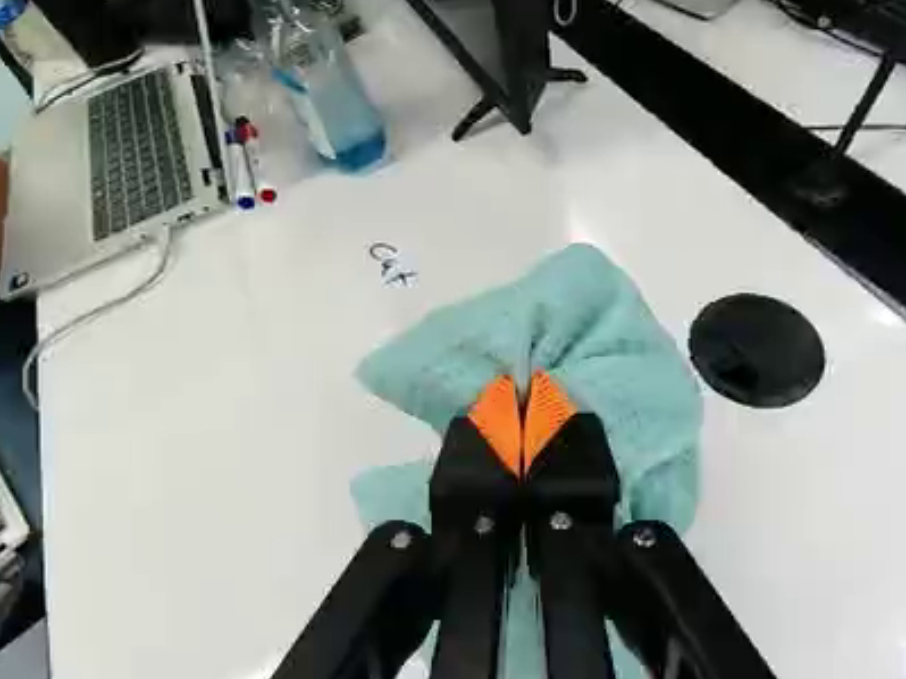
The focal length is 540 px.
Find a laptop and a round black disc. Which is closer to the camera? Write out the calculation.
Laptop: pixel (119, 164), depth ≈ 58.3 cm
Round black disc: pixel (755, 350), depth ≈ 37.4 cm
Comparison: 37.4 < 58.3
Answer: round black disc
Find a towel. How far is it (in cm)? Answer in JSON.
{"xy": [573, 319], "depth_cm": 20.4}
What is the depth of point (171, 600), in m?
0.337
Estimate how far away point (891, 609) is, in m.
0.279
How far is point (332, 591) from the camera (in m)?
0.113
